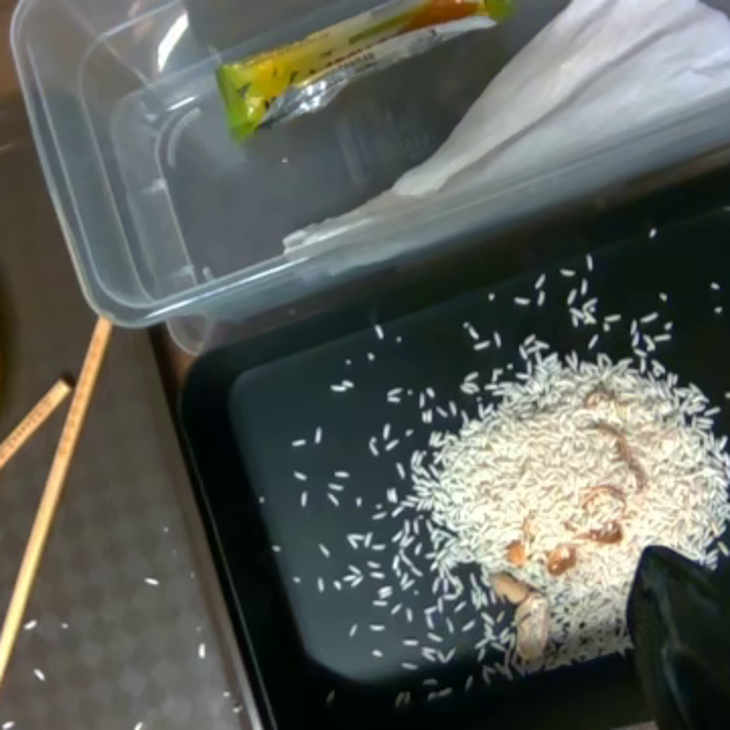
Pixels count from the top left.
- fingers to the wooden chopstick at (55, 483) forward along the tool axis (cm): 20.2
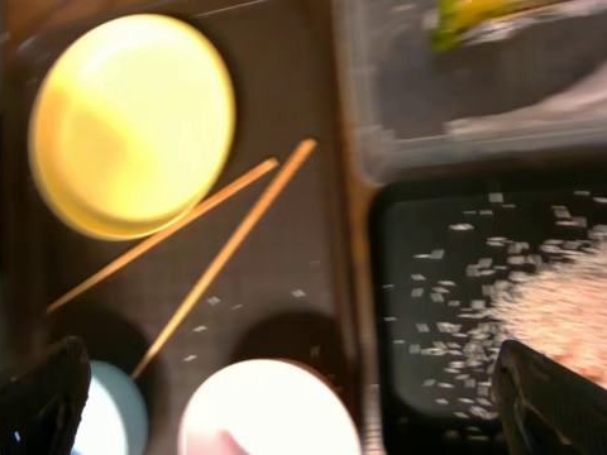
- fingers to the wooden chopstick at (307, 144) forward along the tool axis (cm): 24.1
